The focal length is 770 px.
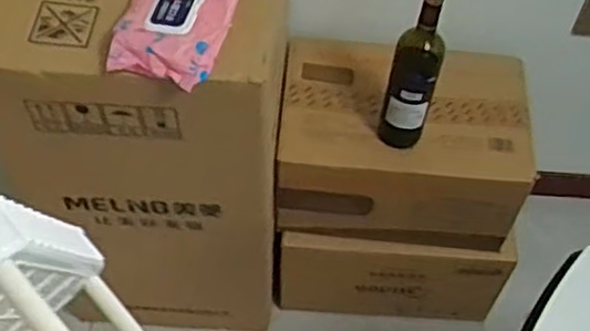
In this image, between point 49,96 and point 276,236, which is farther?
point 276,236

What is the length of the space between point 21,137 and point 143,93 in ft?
0.934

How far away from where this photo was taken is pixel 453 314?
1.551 metres

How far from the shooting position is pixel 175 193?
1206 millimetres

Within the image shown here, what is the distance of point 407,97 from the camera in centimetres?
115.7

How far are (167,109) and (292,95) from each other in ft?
1.106

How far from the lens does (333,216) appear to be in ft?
4.496

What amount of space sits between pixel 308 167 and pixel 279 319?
56.4cm

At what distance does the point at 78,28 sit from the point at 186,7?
0.489 feet

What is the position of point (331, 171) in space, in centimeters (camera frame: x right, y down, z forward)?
(6.1, 0.9, 126.6)

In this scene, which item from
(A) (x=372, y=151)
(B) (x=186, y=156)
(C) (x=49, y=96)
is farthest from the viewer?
(A) (x=372, y=151)

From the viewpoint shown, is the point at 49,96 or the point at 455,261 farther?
the point at 455,261

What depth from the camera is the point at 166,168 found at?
3.863 feet

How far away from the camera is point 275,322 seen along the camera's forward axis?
171.4cm

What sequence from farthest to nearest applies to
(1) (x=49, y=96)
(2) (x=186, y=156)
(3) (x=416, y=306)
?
(3) (x=416, y=306) → (2) (x=186, y=156) → (1) (x=49, y=96)

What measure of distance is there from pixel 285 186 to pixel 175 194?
7.45 inches

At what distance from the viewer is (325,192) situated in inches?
51.55

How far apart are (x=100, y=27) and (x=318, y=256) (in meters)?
0.662

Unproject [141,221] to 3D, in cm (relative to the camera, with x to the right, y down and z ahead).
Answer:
(-24.9, 9.1, 124.6)

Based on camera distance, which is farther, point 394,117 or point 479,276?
point 479,276

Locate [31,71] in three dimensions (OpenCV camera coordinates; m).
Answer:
(-0.328, -0.117, 0.955)

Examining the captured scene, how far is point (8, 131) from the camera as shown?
114.9 centimetres

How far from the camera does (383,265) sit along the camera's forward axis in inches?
58.76
